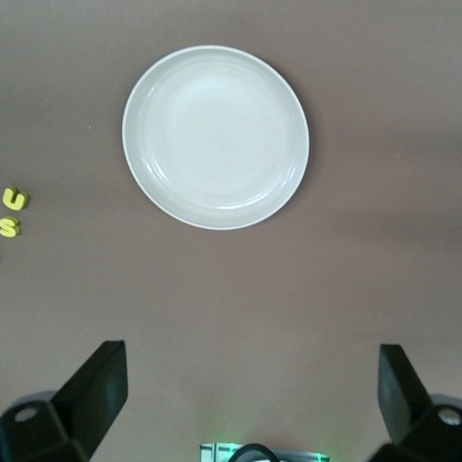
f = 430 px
Side to side, the width of the plate near [217, 133] is about one hundred ninety-eight millimetres.
The image puts the plate near [217, 133] at a depth of four hundred seventy-two millimetres.
